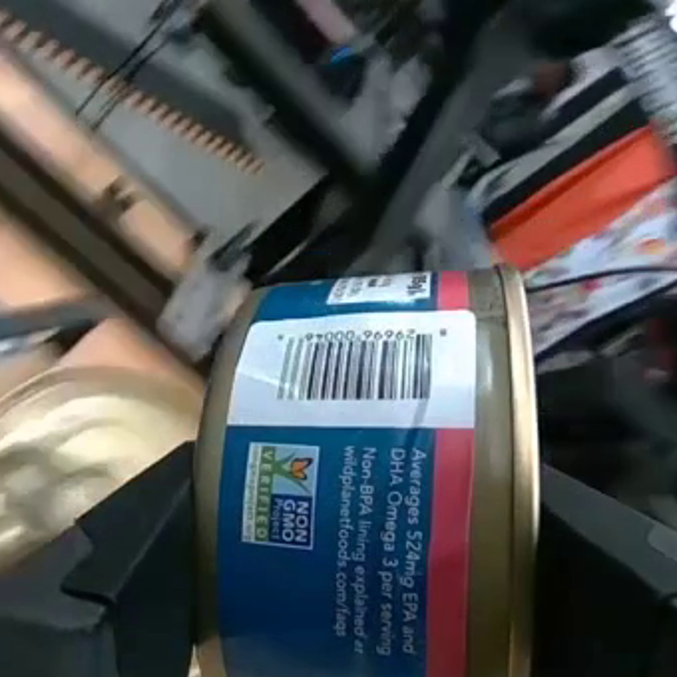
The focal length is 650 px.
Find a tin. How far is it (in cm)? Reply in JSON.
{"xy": [367, 449], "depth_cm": 8.1}
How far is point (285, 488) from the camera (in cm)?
8.2
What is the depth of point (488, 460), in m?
0.077
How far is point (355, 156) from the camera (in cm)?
80.4
